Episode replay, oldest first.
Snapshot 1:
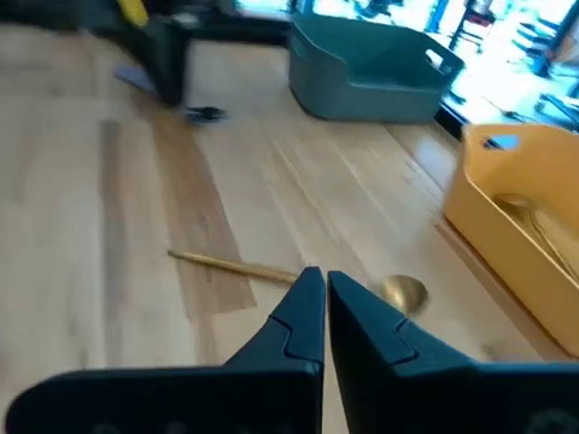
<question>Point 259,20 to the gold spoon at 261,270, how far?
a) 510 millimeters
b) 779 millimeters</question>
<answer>a</answer>
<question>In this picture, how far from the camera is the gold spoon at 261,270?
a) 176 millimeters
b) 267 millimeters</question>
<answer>b</answer>
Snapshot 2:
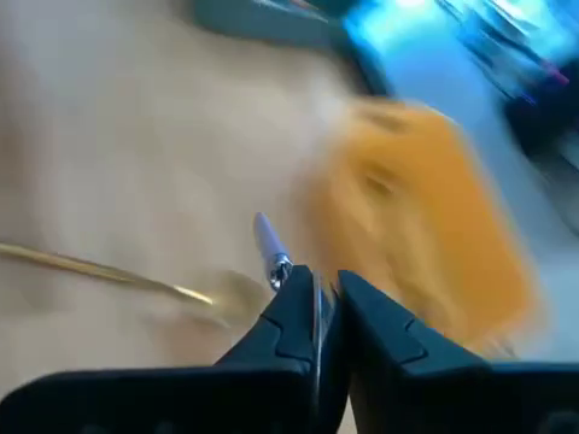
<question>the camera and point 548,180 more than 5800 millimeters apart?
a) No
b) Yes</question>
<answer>a</answer>
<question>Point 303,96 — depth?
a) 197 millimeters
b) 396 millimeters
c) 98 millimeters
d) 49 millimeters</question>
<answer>b</answer>
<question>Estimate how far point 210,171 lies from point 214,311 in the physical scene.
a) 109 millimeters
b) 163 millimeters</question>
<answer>a</answer>
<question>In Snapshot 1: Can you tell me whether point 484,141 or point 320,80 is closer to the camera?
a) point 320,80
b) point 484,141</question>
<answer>b</answer>
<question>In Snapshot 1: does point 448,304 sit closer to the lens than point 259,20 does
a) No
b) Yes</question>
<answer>b</answer>
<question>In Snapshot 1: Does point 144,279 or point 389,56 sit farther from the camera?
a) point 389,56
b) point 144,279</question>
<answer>a</answer>
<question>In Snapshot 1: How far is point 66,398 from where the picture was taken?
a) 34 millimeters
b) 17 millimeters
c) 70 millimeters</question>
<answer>a</answer>
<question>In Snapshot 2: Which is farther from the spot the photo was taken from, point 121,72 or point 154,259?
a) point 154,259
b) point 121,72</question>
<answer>b</answer>
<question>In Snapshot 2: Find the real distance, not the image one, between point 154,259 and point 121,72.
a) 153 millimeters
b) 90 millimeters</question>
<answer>a</answer>
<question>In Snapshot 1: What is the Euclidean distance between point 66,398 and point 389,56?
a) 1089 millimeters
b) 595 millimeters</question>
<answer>b</answer>
